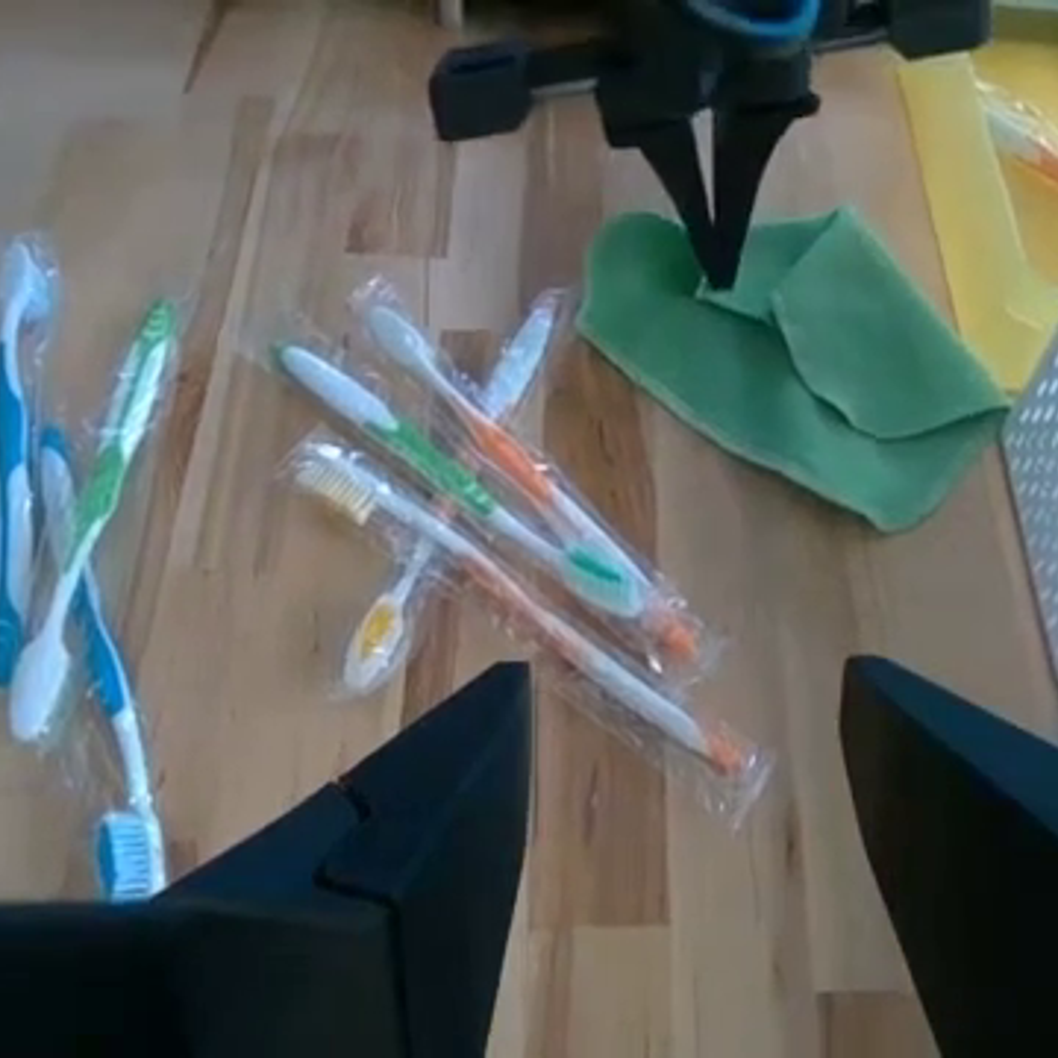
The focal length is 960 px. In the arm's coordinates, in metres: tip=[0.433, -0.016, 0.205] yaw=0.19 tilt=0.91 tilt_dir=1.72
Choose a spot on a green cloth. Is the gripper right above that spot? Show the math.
Green cloth: pixel (812, 368)
Spot straight below the gripper: (614, 952)
Error right in the picture ≈ 0.079 m
Error up in the picture ≈ 0.215 m
Picture right, in the arm's axes = (cos(yaw), sin(yaw)) = (cos(0.19), sin(0.19)) = (0.982, 0.189)
Picture up, in the arm's axes = (-sin(yaw), cos(yaw)) = (-0.189, 0.982)
Move = error right × picture right + error up × picture up = 0.079 × (0.982, 0.189) + 0.215 × (-0.189, 0.982) = (0.037, 0.226) m
Target = tip + move = (0.433, -0.016) + (0.037, 0.226) = (0.470, 0.210) m
Length of the move = √(0.037² + 0.226²) = 0.229 m
Lined up (within 0.02 m)? 0.229 ≥ 0.02, so no
